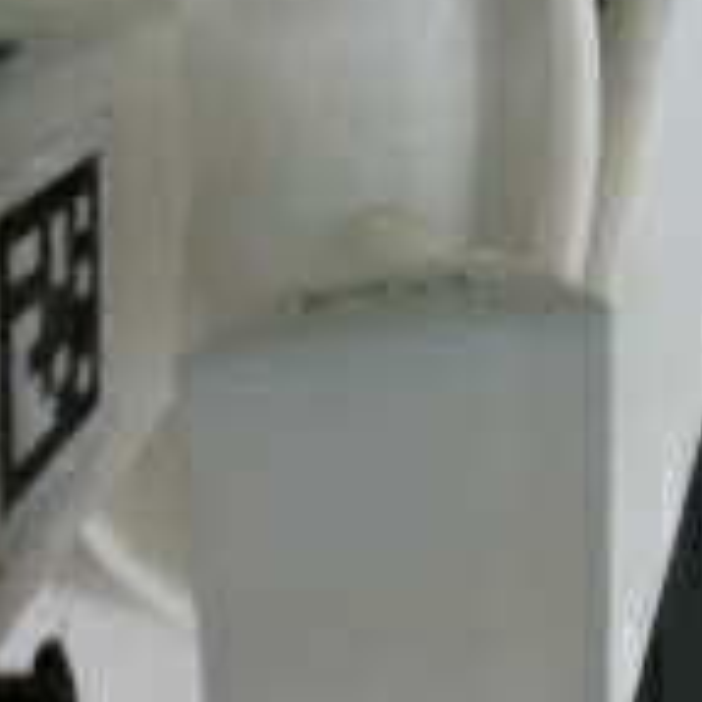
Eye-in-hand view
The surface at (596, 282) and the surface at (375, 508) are 7.3 centimeters apart.
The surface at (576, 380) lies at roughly 6.2 centimeters from the camera.
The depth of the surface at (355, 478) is 6.5 centimeters.
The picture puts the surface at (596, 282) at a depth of 12.6 centimeters.
